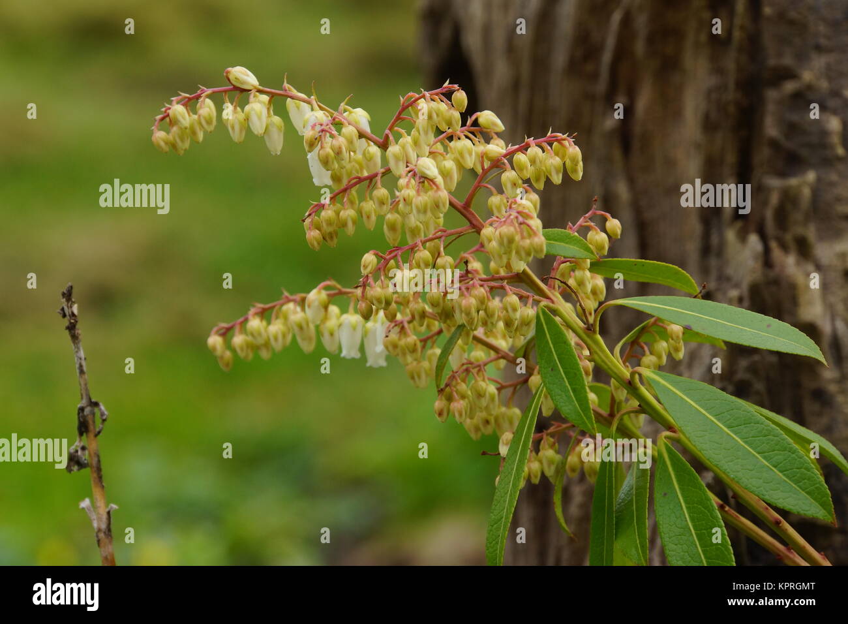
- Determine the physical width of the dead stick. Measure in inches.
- 0.2 inches
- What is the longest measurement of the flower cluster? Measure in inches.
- 4.8 inches
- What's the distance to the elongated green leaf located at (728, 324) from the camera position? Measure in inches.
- 12.0 inches
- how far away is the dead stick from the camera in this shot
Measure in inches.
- 11.1 inches
